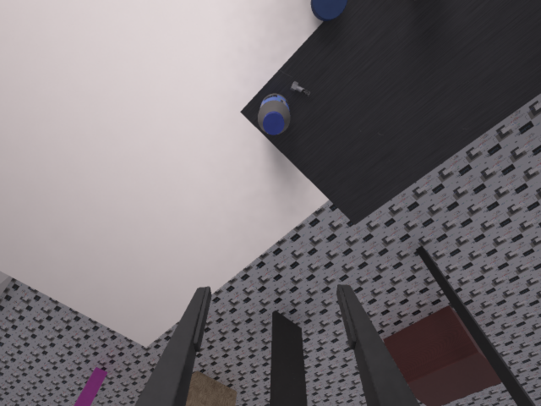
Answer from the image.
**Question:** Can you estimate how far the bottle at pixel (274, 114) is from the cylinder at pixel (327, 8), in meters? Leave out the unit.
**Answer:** 0.165

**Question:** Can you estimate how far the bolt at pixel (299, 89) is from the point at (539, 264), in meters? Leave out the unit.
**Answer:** 2.158

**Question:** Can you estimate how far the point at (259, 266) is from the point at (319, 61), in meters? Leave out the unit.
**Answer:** 1.534

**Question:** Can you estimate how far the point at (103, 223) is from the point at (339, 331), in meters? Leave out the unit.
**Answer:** 1.985

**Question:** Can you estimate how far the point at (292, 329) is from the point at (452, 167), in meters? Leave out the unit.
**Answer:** 1.454

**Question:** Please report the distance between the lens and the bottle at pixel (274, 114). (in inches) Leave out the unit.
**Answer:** 15.3

